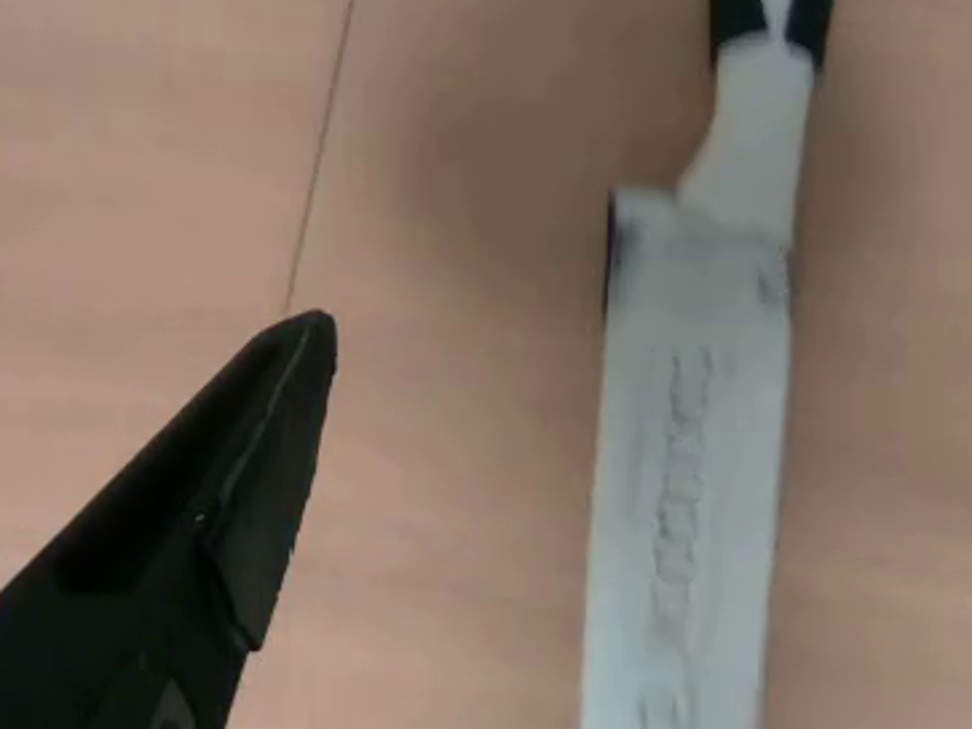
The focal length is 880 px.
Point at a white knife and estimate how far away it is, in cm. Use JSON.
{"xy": [700, 314], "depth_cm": 21.9}
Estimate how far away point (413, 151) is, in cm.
24.0
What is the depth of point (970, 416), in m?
0.228
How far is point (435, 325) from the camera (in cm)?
23.3
